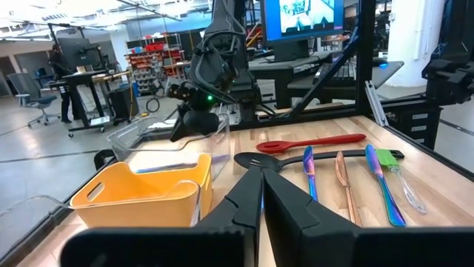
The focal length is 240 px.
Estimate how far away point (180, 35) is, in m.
4.25
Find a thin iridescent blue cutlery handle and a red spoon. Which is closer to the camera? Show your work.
Thin iridescent blue cutlery handle: pixel (395, 218), depth: about 32.9 cm
Red spoon: pixel (274, 147), depth: about 58.3 cm
Compare the depths: 32.9 < 58.3
Closer: thin iridescent blue cutlery handle
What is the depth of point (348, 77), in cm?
81.1
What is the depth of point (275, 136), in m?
0.66
